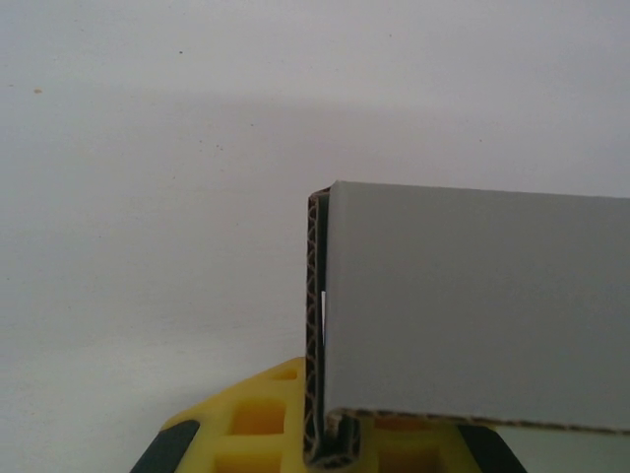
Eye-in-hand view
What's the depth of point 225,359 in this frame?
195 millimeters

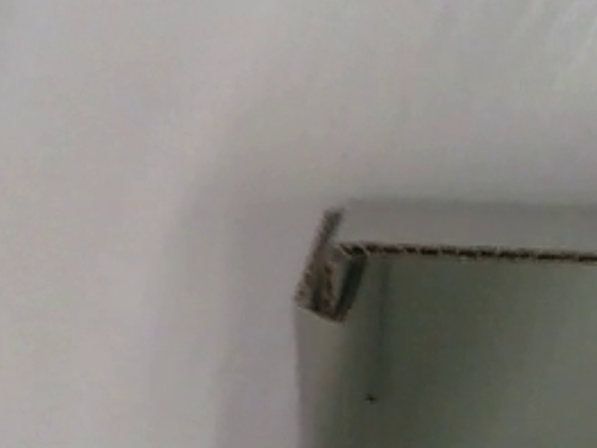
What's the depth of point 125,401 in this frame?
172 millimeters

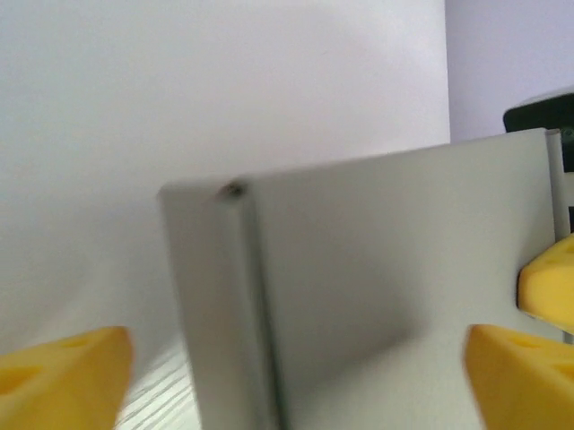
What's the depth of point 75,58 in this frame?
106 millimeters

